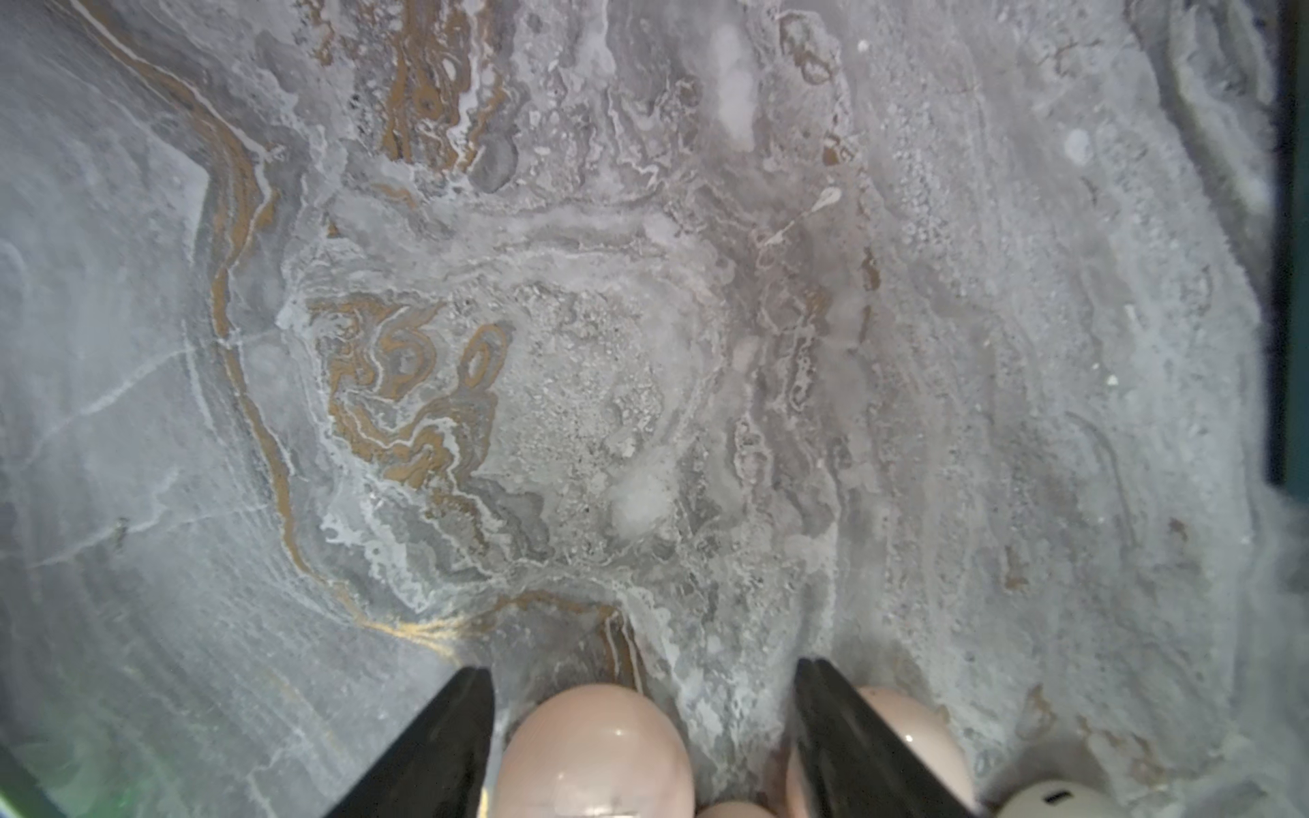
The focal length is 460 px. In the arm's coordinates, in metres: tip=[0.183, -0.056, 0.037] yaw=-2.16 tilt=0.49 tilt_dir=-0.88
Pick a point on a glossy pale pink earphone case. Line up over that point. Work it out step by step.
Glossy pale pink earphone case: pixel (596, 752)
Spot straight below the gripper: (627, 616)
Error right in the picture ≈ -0.009 m
Error up in the picture ≈ -0.024 m
Picture right, in the arm's axes = (cos(yaw), sin(yaw)) = (cos(-2.16), sin(-2.16)) = (-0.556, -0.831)
Picture up, in the arm's axes = (-sin(yaw), cos(yaw)) = (0.831, -0.556)
Move = error right * picture right + error up * picture up = -0.009 * (-0.556, -0.831) + (-0.024) * (0.831, -0.556) = (-0.015, 0.021) m
Target = tip + move = (0.183, -0.056) + (-0.015, 0.021) = (0.168, -0.035) m
Distance to move = sqrt((-0.015)^2 + 0.021^2) = 0.026 m
Already lined up (within 0.02 m)? 0.026 >= 0.02, so no
